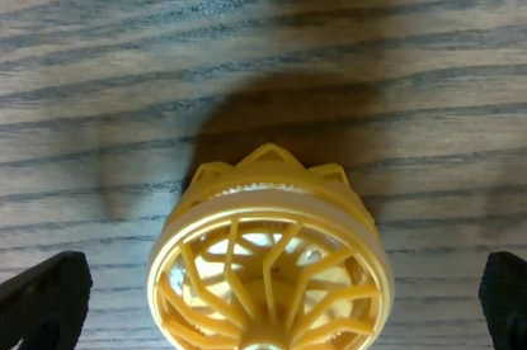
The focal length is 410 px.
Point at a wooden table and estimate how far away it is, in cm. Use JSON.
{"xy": [512, 50], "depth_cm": 8.5}
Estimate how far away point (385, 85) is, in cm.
8.9
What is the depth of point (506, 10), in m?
0.081
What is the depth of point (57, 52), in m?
0.088
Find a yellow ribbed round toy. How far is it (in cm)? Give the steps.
Pixel: (267, 260)
Endpoints: (153, 249), (384, 249)
Size in pixels = 384 - 153 = 231 px
Real size ≈ 4.6 cm
Distance from the camera = focal length × real size / size in pixels = 410 × 4.6 / 231 = 8.2 cm
